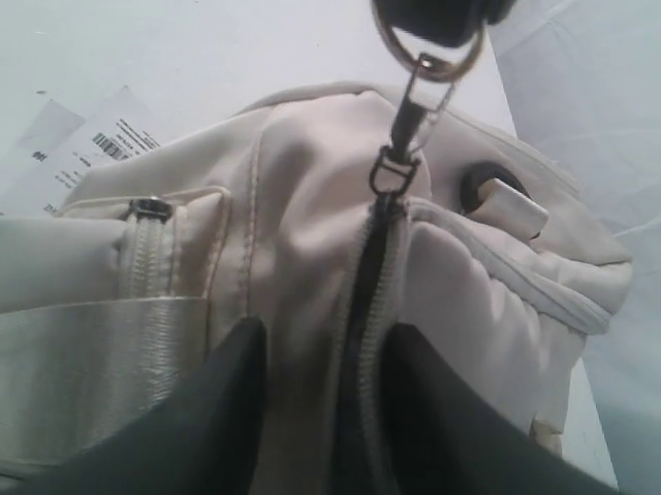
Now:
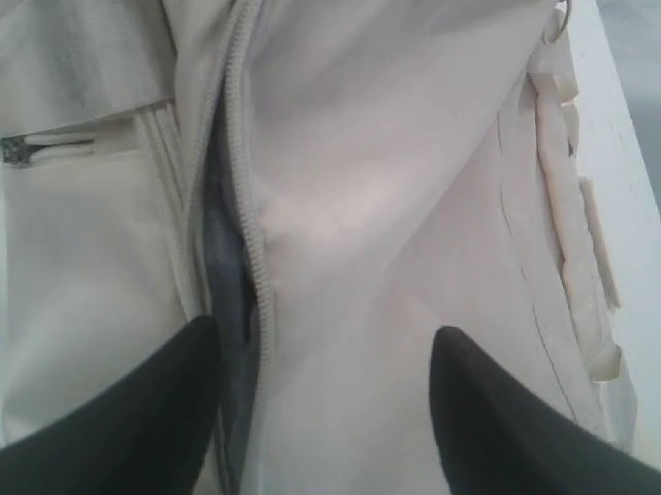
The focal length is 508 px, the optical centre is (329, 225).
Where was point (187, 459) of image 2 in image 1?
on the gripper
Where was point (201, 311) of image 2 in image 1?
moved
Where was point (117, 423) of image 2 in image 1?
on the gripper
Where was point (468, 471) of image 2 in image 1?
on the gripper
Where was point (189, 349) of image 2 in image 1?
on the gripper
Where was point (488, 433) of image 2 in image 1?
on the gripper
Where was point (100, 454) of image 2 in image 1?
on the gripper
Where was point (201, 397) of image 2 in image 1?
on the gripper
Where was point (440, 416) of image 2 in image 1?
on the gripper
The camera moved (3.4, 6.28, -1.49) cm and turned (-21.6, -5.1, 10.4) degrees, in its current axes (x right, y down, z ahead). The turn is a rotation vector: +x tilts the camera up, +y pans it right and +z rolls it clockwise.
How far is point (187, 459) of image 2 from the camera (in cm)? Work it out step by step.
Match in image 1: it moves with the camera, so can't triangulate
Estimated depth ~ 9.4 cm
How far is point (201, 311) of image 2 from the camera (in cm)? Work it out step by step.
Match in image 1: it moved, so can't triangulate
Estimated depth ~ 13.2 cm
